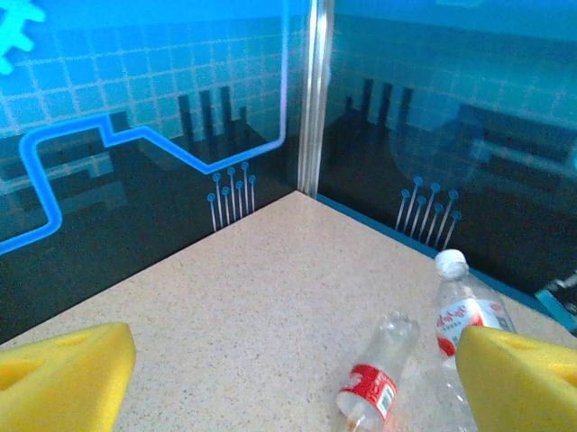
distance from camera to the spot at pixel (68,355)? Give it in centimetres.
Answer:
Roughly 7.1 centimetres.
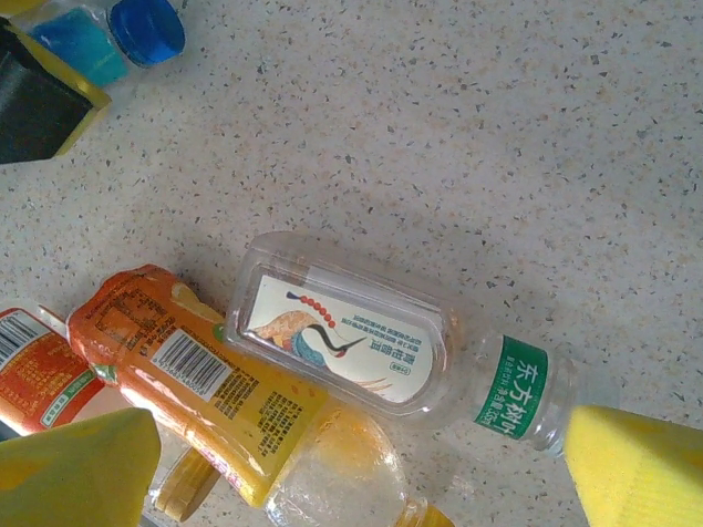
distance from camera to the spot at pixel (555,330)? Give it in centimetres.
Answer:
Roughly 20.6 centimetres.
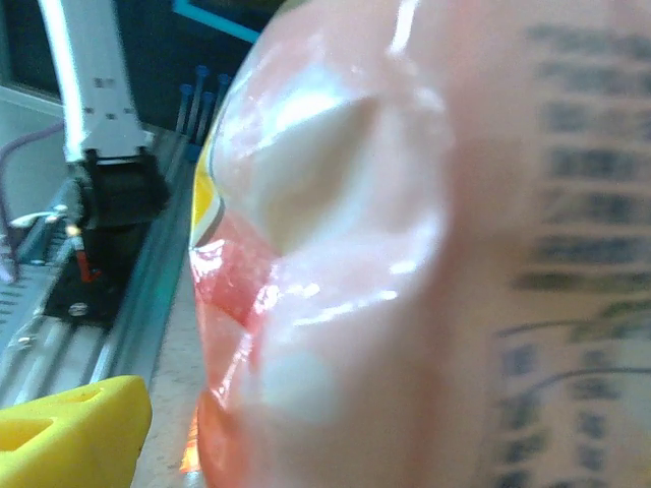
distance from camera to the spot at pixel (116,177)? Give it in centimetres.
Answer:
Roughly 38.1 centimetres.
